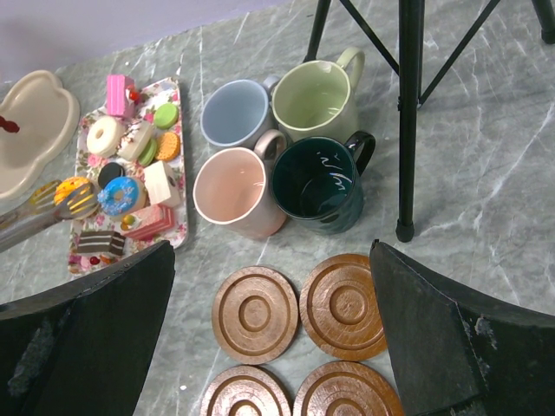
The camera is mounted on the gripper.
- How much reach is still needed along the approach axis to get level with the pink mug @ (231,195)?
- 0.197 m
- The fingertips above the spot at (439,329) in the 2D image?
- yes
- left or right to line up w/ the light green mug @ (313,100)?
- right
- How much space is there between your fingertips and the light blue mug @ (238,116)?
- 0.298 m
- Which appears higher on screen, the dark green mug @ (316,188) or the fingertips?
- the dark green mug @ (316,188)
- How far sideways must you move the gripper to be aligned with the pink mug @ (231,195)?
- 0.060 m to the left
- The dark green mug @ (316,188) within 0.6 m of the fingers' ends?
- yes
